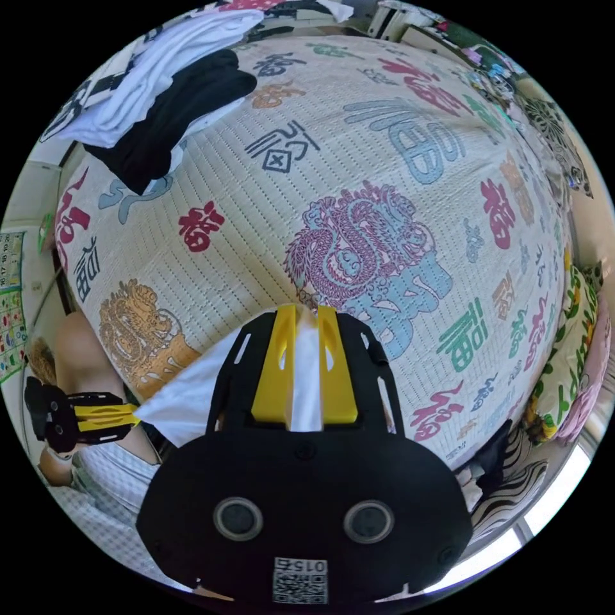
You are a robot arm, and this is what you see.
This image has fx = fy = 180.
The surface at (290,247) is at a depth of 15 centimetres.
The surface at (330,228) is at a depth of 15 centimetres.
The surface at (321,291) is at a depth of 16 centimetres.
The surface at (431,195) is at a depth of 14 centimetres.
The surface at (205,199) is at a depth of 14 centimetres.
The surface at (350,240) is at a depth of 15 centimetres.
